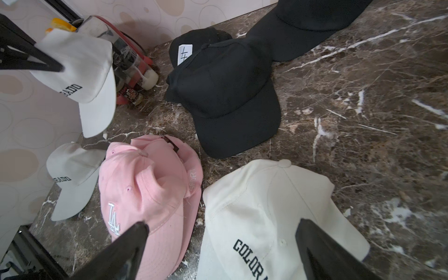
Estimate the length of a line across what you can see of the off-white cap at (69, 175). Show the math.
Physical size ~ 21.2 cm
Edges: (55, 220), (80, 145)
Size in the image = sqrt((80 - 55)**2 + (220 - 145)**2) = 79 px
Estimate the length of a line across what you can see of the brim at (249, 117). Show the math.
Physical size ~ 16.8 cm
Edges: (200, 142), (279, 104)
Size in the image = sqrt((279 - 200)**2 + (142 - 104)**2) = 88 px
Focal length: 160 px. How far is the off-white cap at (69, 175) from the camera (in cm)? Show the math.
Depth = focal length * physical size / size in the image = 160 * 21.2 / 79 = 42.9 cm
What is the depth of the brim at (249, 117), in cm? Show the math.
Depth = focal length * physical size / size in the image = 160 * 16.8 / 88 = 30.5 cm
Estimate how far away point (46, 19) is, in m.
0.584
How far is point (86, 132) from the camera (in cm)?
37.4
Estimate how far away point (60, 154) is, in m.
0.412
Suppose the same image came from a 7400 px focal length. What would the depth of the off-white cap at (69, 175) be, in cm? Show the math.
Depth = focal length * physical size / size in the image = 7400 * 21.2 / 79 = 1985.8 cm
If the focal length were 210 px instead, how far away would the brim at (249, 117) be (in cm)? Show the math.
Depth = focal length * physical size / size in the image = 210 * 16.8 / 88 = 40.1 cm
